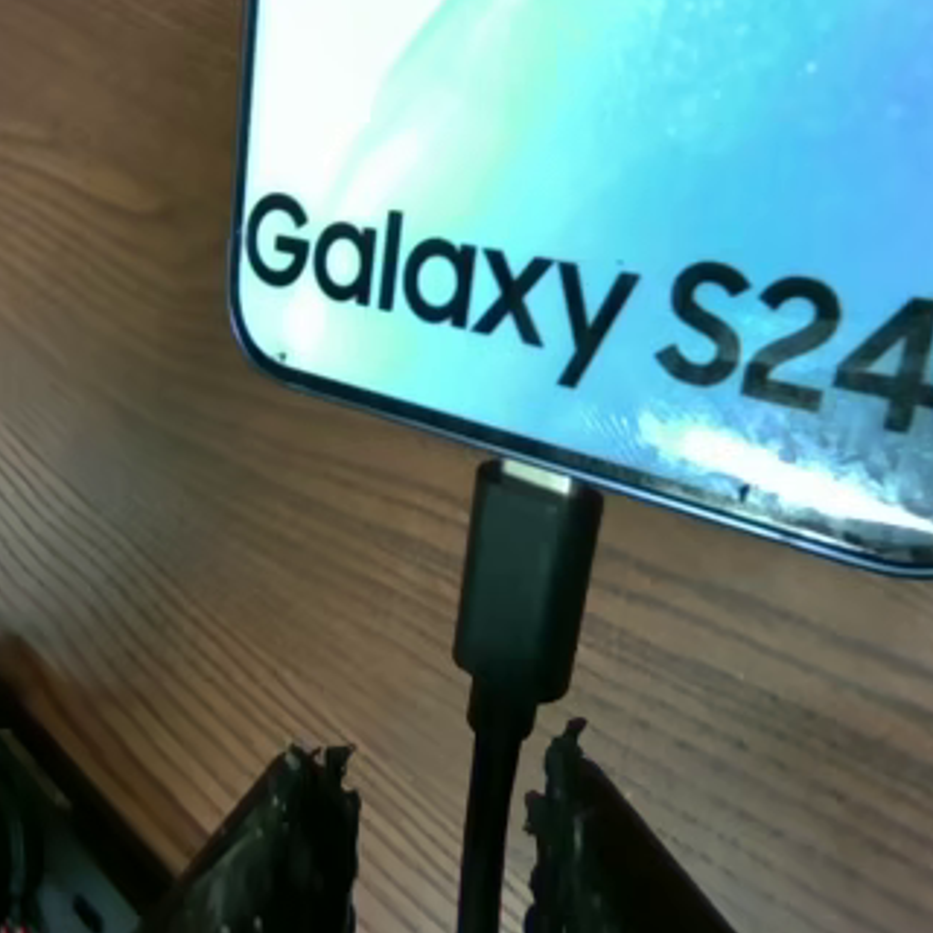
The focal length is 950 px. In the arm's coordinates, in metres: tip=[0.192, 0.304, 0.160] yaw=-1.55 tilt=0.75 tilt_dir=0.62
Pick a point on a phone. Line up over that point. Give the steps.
Phone: pixel (701, 196)
Where the gripper would land: (764, 693)
Error right in the picture ≈ 0.033 m (as if seen from straight overhead; perspective puts the point's pixel left of the landing spot)
Error up in the picture ≈ 0.047 m
Picture right, in the arm's axes = (cos(yaw), sin(yaw)) = (cos(-1.55), sin(-1.55)) = (0.021, -1.000)
Picture up, in the arm's axes = (-sin(yaw), cos(yaw)) = (1.000, 0.021)
Move = error right · picture right + error up · picture up = 0.033 · (0.021, -1.000) + 0.047 · (1.000, 0.021) = (0.048, -0.032) m
Target = tip + move = (0.192, 0.304) + (0.048, -0.032) = (0.240, 0.272) m
Distance to move = √(0.048² + (-0.032)²) = 0.058 m
Lined up already (within 0.02 m)? 0.058 ≥ 0.02, so no
